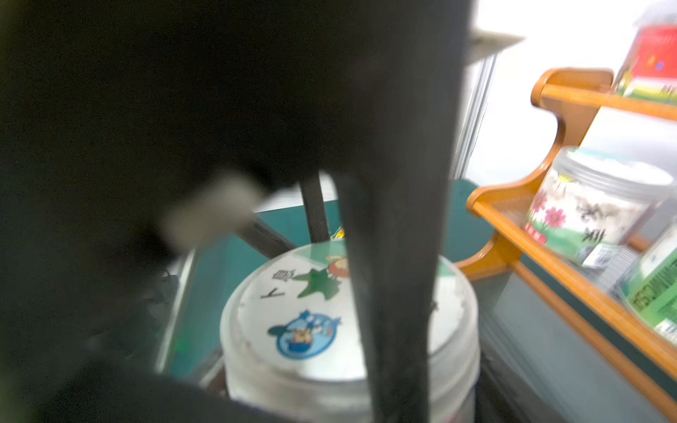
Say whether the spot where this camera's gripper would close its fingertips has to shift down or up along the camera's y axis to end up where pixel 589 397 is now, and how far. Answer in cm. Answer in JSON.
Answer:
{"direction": "down", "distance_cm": 17.1}

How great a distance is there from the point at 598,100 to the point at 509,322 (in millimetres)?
297

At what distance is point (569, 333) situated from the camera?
0.359 meters

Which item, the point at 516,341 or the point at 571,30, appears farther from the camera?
the point at 571,30

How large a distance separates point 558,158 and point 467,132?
19.05 inches

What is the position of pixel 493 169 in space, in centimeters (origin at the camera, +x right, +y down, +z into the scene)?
(41.8, -9.6, 67.8)

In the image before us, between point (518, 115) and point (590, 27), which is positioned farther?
point (518, 115)

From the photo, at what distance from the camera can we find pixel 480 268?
1.366 feet

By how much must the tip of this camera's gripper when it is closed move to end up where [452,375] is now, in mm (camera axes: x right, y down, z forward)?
(25, -12, -38)

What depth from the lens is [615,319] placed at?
0.188 m

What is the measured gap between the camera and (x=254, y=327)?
67 mm

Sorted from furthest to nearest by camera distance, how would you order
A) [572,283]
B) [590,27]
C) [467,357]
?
[590,27] → [572,283] → [467,357]

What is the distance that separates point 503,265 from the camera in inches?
17.00

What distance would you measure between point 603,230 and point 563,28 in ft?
1.536

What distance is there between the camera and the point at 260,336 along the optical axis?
0.064 meters

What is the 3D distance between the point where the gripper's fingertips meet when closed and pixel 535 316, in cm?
42.7

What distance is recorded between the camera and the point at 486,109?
2.139ft

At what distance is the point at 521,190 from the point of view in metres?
0.324

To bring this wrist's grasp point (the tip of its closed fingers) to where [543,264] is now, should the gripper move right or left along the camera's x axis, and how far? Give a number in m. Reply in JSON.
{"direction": "right", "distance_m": 0.202}

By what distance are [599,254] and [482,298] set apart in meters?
0.193

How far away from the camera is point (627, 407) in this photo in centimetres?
28.5

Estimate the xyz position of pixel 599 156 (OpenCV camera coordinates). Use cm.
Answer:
(25.4, -4.6, 23.8)

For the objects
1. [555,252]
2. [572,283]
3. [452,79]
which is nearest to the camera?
[452,79]

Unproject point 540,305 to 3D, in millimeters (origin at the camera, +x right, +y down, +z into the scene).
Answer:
(321, 156, 394)

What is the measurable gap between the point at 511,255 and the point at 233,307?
0.488 m

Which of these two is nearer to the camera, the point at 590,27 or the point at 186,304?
the point at 186,304

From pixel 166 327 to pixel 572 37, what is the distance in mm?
841
